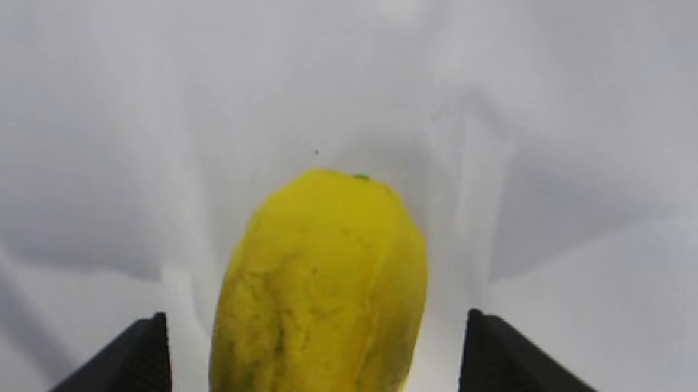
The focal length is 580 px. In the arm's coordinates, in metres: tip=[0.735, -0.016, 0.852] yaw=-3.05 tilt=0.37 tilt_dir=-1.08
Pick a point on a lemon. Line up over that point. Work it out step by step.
Lemon: pixel (316, 329)
Spot straight below the gripper: (312, 357)
Offset right in the image ~ 0.003 m
Offset up in the image ~ 0.010 m
Image right, in the arm's axes = (cos(yaw), sin(yaw)) = (cos(-3.05), sin(-3.05)) = (-0.996, -0.091)
Image up, in the arm's axes = (-sin(yaw), cos(yaw)) = (0.091, -0.996)
Move = offset right * image right + offset up * image up = 0.003 * (-0.996, -0.091) + 0.010 * (0.091, -0.996) = (-0.002, -0.010) m
Target = tip + move = (0.735, -0.016) + (-0.002, -0.010) = (0.733, -0.026) m
Distance to move = sqrt((-0.002)**2 + (-0.010)**2) = 0.010 m
Lined up already (within 0.02 m)? 0.010 < 0.02, so yes
